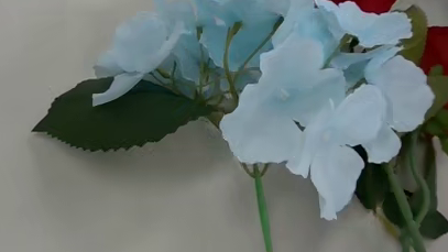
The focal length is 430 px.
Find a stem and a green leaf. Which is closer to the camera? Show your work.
Stem: at (260, 192), depth: about 26.8 cm
Green leaf: at (145, 111), depth: about 22.1 cm
Comparison: 22.1 < 26.8
Closer to the camera: green leaf
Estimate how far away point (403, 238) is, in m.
0.285
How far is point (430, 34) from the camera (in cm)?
28.6
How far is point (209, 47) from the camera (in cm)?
21.7
